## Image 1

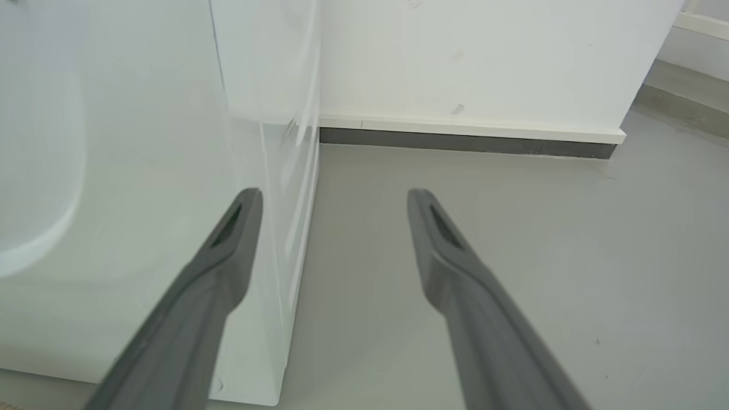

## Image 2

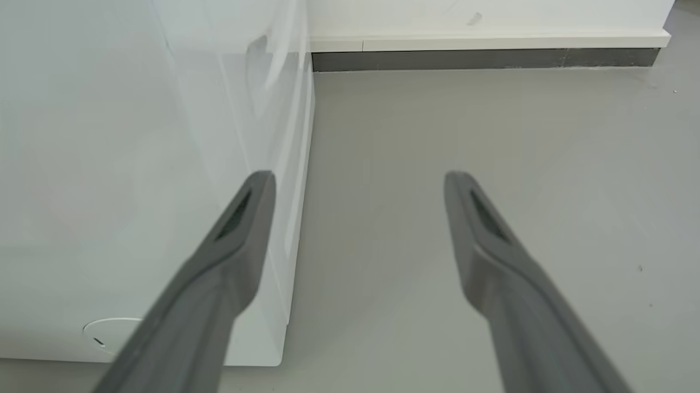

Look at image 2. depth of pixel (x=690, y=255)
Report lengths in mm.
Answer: 546 mm
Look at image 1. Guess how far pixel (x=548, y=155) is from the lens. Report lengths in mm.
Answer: 903 mm
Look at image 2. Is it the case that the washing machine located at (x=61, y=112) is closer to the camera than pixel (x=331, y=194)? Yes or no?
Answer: yes
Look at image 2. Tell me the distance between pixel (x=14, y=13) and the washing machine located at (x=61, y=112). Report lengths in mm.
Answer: 50 mm
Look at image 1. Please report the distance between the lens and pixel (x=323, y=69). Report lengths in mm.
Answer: 771 mm
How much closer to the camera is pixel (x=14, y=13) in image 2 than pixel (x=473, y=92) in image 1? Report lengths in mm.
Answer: 635 mm
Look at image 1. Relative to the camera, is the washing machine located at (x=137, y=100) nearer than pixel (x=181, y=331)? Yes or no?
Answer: no
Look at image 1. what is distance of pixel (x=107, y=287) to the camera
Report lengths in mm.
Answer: 271 mm
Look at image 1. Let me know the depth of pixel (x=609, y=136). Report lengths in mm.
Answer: 857 mm
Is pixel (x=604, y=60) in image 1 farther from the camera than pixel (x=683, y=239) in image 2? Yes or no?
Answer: yes
